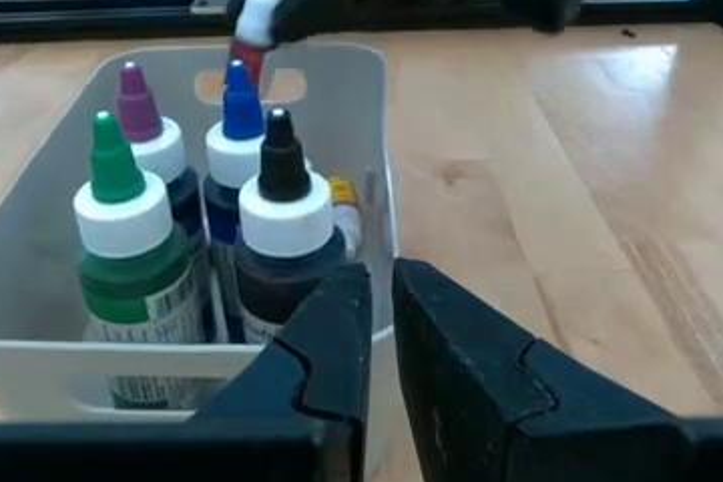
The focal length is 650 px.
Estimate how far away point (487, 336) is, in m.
0.076
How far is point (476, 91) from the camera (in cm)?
45.0
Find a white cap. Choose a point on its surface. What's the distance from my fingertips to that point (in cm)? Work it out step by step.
Where the fingertips would meet: at (372, 277), depth ~ 11.0 cm
White cap: at (127, 227), depth ~ 18.6 cm
Forward = object depth - fingertip depth = 18.6 - 11.0 = 7.6 cm
Right of the fingertips ~ -6.3 cm
Down from the fingertips ~ -0.1 cm
Straight-line distance = sqrt(forward**2 + right**2 + down**2) = sqrt(7.6**2 + (-6.3)**2 + (-0.1)**2) = 9.9 cm
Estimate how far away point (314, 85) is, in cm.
32.9
